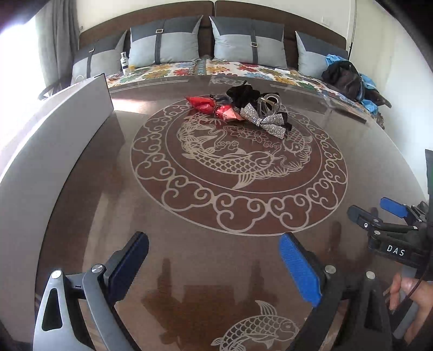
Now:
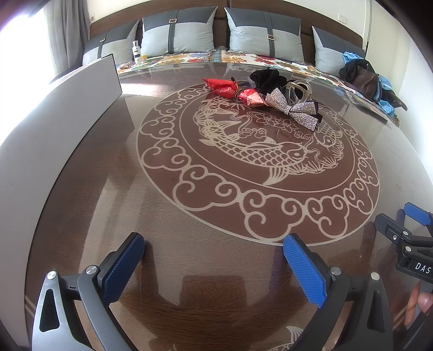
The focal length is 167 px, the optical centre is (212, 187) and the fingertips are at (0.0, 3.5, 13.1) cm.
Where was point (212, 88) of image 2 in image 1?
[193, 106]
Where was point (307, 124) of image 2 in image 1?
[277, 134]
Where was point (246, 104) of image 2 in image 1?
[223, 119]
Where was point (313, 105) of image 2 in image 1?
[281, 117]
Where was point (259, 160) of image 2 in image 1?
[230, 169]
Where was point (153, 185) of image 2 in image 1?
[146, 192]
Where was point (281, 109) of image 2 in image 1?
[253, 121]
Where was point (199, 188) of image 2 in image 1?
[182, 193]
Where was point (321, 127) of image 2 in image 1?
[291, 134]
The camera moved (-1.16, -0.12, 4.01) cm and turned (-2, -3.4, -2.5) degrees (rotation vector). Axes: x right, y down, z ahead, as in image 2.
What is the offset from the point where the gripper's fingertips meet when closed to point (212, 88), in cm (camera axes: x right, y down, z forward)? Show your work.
Match in image 1: (193, 106)
Lens distortion: too large to triangulate
Depth: about 23.7 cm
Right of the camera: about 0.1 cm
Down from the camera: about -16.0 cm
From the fingertips = (right, down, depth) - fingertips = (0.1, -16.0, 23.7) - (0.0, 3.5, 13.1) = (0.1, -19.5, 10.6) cm
Is that point where the fingertips would close? no
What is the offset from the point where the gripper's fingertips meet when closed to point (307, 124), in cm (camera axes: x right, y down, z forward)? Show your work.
Match in image 1: (277, 134)
Lens distortion: too large to triangulate
Depth: about 19.4 cm
Right of the camera: about 13.4 cm
Down from the camera: about -8.8 cm
From the fingertips = (right, down, depth) - fingertips = (13.4, -8.8, 19.4) - (0.0, 3.5, 13.1) = (13.4, -12.3, 6.3) cm
Is that point where the fingertips would close? no
